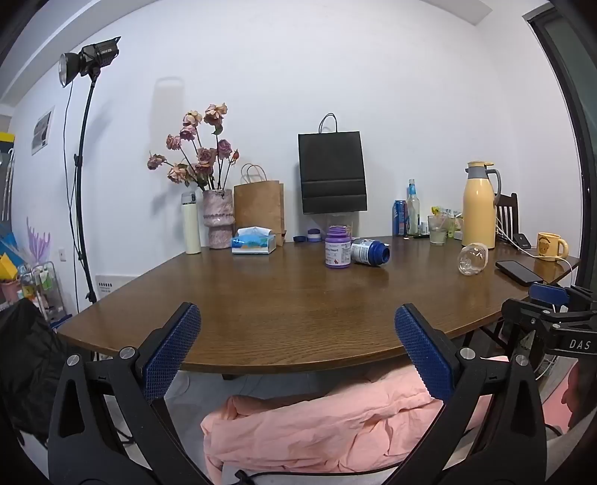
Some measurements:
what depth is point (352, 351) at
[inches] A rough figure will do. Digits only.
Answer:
9
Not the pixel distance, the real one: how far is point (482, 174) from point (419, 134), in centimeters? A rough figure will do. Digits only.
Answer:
47
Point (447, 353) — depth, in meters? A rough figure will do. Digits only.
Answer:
0.06
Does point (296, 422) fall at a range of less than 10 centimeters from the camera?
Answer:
No.
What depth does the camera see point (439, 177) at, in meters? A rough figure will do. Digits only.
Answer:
0.97
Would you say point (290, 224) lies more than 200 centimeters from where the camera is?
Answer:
No.
